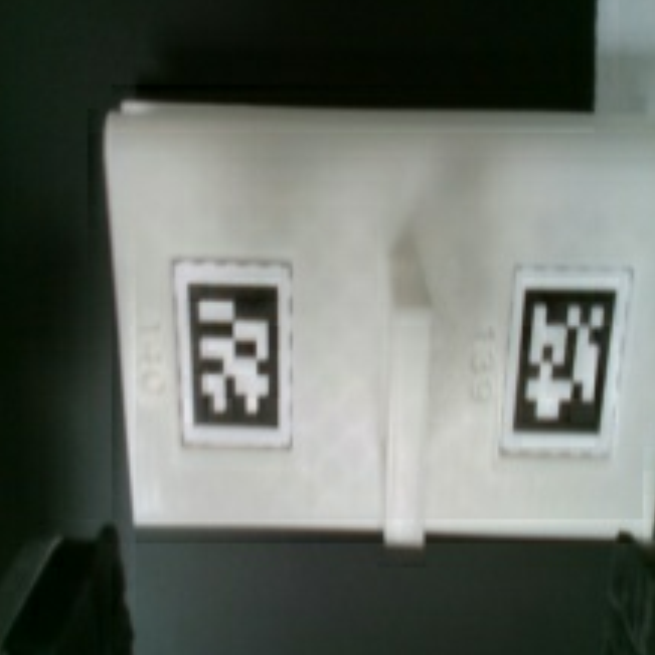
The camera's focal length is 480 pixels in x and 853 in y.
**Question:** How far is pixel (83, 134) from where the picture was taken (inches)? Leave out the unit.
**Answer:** 4.4

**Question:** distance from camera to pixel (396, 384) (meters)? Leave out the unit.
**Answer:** 0.087

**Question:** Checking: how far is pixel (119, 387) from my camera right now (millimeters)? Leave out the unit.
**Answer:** 124

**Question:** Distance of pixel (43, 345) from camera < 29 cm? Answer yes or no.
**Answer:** yes

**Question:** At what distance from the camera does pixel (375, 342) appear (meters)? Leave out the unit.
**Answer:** 0.106

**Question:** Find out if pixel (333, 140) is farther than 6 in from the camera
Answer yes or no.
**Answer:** no

